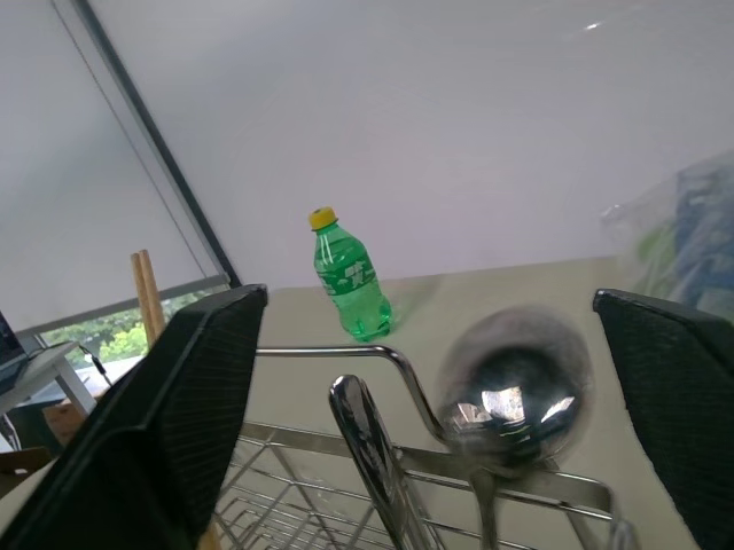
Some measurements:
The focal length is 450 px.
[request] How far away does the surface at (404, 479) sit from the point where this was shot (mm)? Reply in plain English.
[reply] The surface at (404, 479) is at a depth of 148 mm.
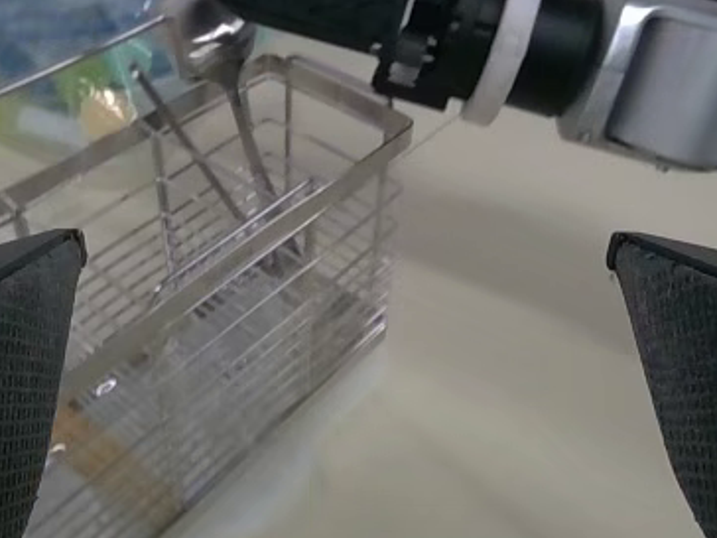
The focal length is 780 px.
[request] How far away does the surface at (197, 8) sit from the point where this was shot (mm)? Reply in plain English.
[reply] The surface at (197, 8) is at a depth of 288 mm.
